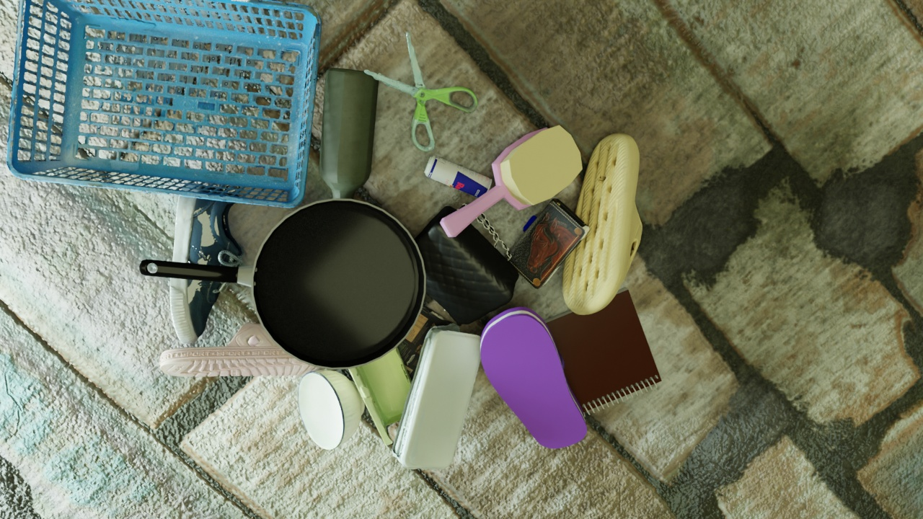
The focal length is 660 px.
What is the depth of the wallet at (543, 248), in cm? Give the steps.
Edge pixels: (573, 211), (519, 272)
Actual size across the line of sight ≈ 11.8 cm
Size in pixels = √((573 − 519)² + (272 − 211)²) = 81 px
Depth = focal length × actual size / size in pixels = 660 × 11.8 / 81 = 96.1 cm
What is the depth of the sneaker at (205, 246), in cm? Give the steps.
Edge pixels: (203, 199), (190, 344)
Actual size across the line of sight ≈ 20.6 cm
Size in pixels = √((203 − 190)² + (344 − 199)²) = 146 px
Depth = focal length × actual size / size in pixels = 660 × 20.6 / 146 = 93.1 cm
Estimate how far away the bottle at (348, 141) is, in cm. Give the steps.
Edge pixels: (352, 70), (343, 197)
Actual size across the line of sight ≈ 17.7 cm
Size in pixels = √((352 − 343)² + (197 − 70)²) = 127 px
Depth = focal length × actual size / size in pixels = 660 × 17.7 / 127 = 92.0 cm
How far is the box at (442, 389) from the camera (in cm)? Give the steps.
Edge pixels: (459, 331), (418, 469)
Actual size across the line of sight ≈ 20.6 cm
Size in pixels = √((459 − 418)² + (469 − 331)²) = 144 px
Depth = focal length × actual size / size in pixels = 660 × 20.6 / 144 = 94.4 cm
